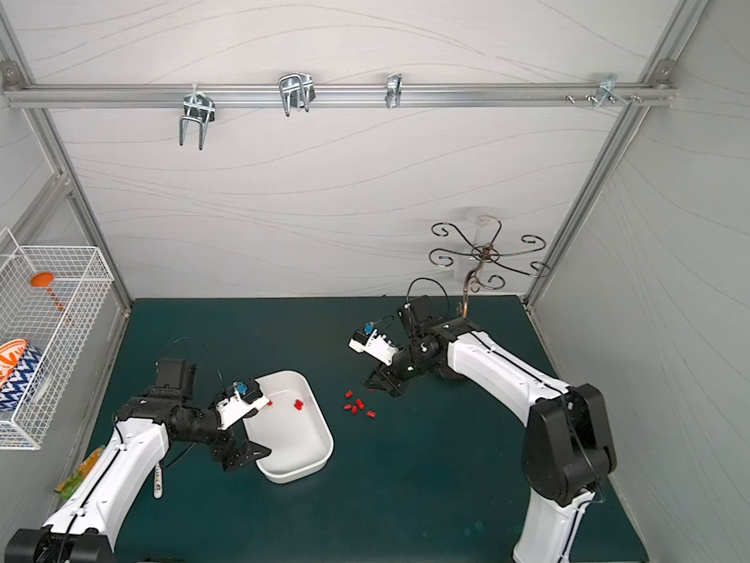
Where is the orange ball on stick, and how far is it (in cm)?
(42, 280), 79.9 cm
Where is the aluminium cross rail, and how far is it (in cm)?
(16, 94), 77.9 cm
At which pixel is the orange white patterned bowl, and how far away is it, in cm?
(1, 382), 58.2 cm
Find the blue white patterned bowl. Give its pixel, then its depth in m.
(22, 385), 0.596 m
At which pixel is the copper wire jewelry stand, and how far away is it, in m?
(486, 258), 0.880 m
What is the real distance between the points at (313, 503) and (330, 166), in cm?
72.1
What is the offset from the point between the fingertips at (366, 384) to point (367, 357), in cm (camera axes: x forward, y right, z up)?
-7.7, -0.7, 6.2
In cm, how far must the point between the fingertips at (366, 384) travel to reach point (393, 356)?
11.1
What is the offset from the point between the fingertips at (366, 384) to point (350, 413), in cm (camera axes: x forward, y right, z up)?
9.3, -2.7, -7.6
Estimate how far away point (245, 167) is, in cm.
95.3
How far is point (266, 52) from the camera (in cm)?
78.7
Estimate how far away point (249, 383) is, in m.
0.703
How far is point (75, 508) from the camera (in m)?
0.448
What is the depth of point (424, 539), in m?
0.826
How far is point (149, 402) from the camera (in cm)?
61.1
